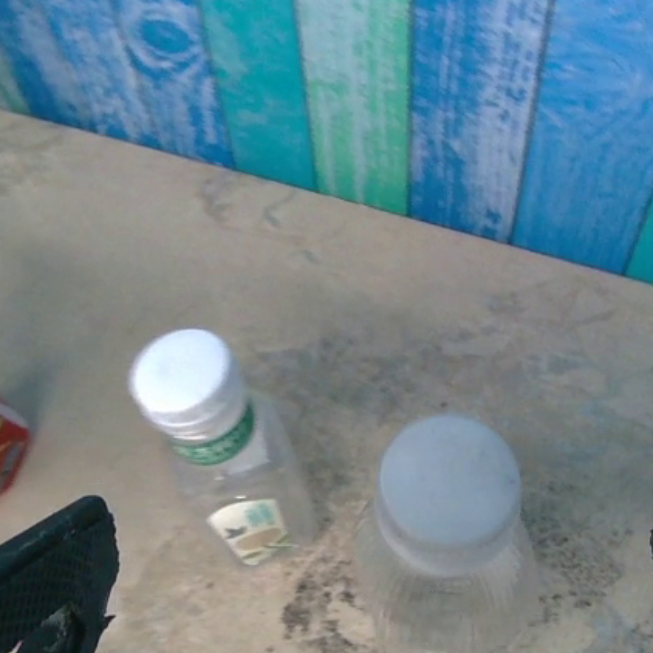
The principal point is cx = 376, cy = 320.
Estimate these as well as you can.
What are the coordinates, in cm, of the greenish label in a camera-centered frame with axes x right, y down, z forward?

-6.5, 5.4, 25.6

